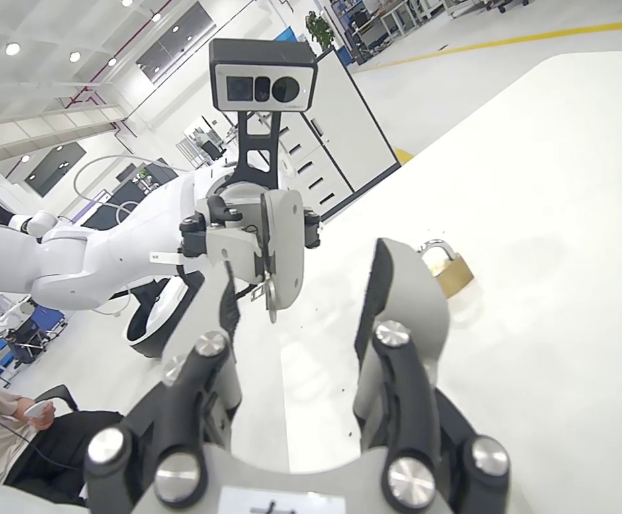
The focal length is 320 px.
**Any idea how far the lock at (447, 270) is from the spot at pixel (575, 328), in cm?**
10.2

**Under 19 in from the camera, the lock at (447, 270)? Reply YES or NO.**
YES

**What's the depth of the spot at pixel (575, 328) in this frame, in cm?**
22.5

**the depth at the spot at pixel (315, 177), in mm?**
1892

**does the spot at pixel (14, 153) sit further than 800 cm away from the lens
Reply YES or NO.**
NO

